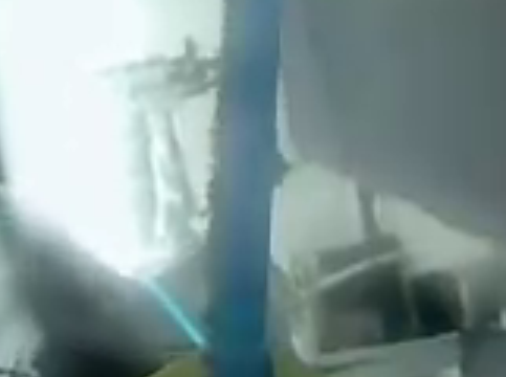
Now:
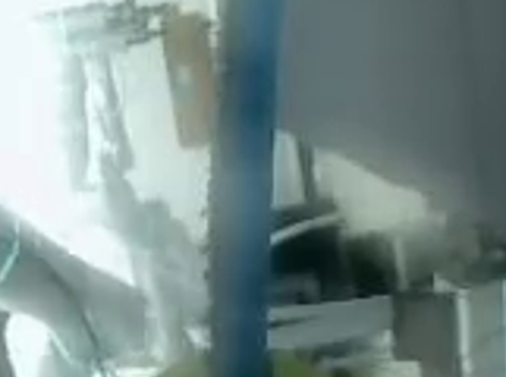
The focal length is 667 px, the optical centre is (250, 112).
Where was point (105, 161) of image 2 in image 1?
[170, 212]
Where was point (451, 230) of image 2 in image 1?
out of view
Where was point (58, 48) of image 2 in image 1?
[122, 104]
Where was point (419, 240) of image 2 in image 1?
[484, 278]
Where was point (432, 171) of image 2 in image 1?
[501, 218]
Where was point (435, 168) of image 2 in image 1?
[505, 216]
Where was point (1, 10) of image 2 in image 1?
[56, 61]
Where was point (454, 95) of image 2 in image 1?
out of view
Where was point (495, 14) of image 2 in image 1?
out of view
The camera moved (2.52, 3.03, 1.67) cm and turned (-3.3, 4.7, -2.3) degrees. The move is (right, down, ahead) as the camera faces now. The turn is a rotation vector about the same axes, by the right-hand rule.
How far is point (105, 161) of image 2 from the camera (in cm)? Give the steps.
In image 1: (170, 212)
Lens distortion: small
Corrected for the turn = (170, 212) rotated by (3.3, -4.7, 2.3) degrees = (111, 170)
Shift in y = 170 - 161 = 9 px, too small to triangulate
Depth by eye: about 169.3 cm
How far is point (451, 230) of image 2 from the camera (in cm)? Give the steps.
In image 1: out of view, so can't triangulate
Depth by eye: about 233.7 cm
